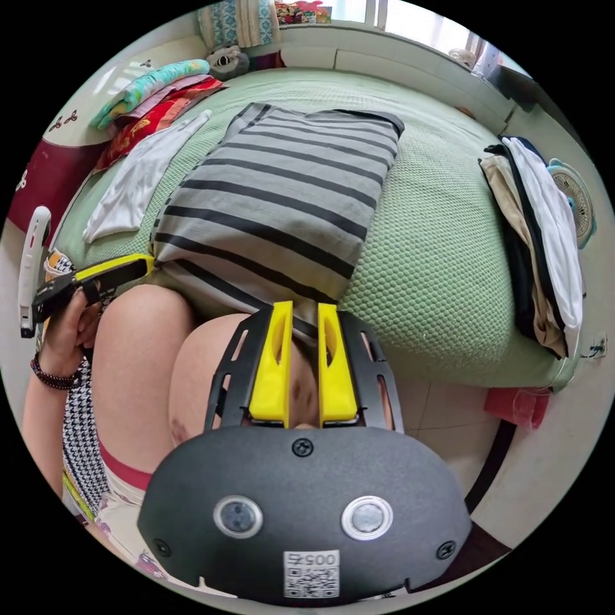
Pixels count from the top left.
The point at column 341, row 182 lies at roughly 17.6 cm from the camera.
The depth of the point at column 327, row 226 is 16.8 cm.
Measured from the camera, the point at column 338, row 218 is 16.8 cm away.
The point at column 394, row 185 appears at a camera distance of 22.3 cm.
